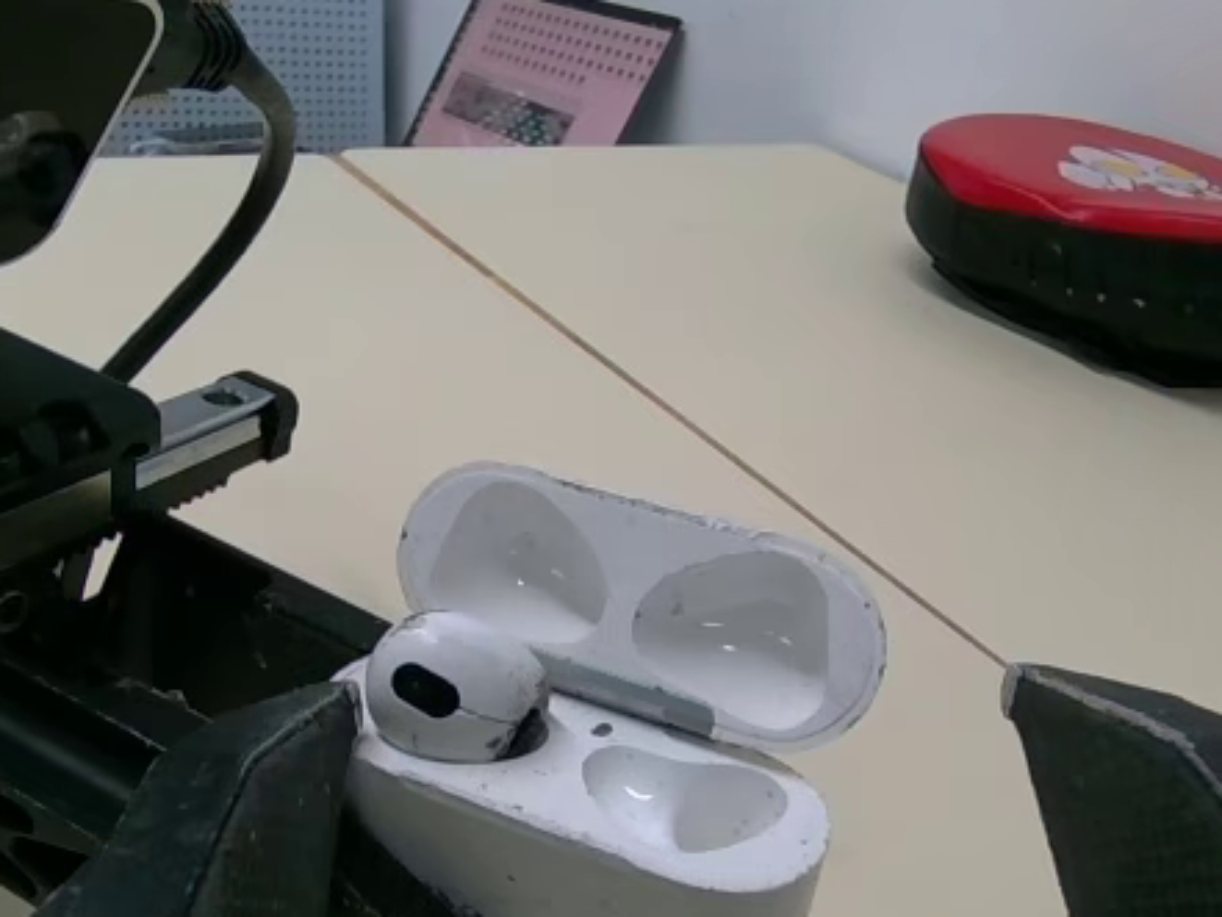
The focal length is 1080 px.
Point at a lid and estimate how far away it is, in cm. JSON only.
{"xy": [710, 627], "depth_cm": 11.0}
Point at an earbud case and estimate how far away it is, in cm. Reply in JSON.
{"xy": [635, 860], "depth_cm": 9.1}
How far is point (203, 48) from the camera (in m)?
0.14
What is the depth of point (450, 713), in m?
0.10
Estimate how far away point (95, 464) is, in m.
0.13
